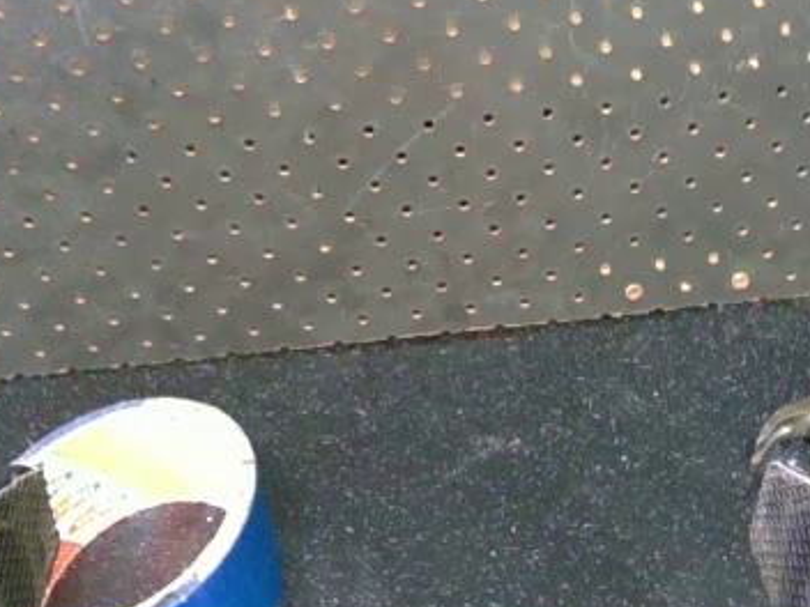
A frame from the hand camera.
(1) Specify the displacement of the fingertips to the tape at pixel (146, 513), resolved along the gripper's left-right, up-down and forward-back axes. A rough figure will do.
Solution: Go 10 centimetres left, 15 centimetres down and 12 centimetres forward.
